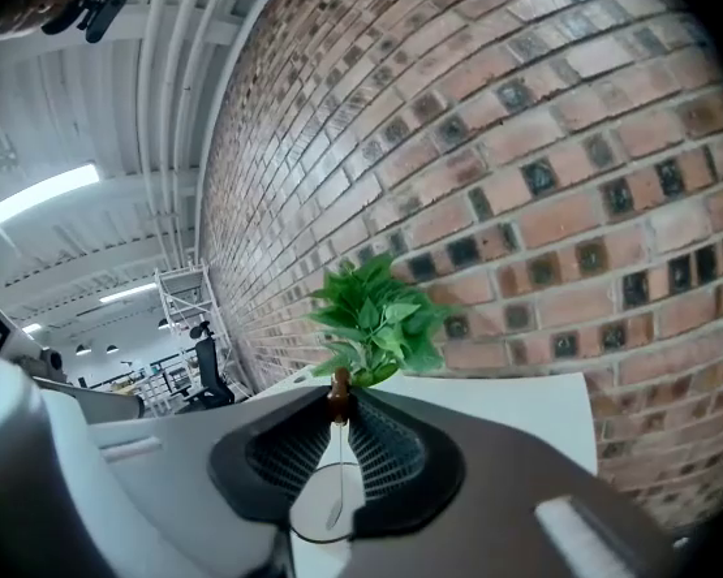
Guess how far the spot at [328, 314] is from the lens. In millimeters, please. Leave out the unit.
291
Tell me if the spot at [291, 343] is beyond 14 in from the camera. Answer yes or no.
yes
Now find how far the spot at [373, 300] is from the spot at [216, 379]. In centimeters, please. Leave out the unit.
184.0
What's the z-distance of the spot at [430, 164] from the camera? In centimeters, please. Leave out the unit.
28.3
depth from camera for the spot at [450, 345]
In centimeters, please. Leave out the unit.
34.7
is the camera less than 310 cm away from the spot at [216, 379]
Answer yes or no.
yes
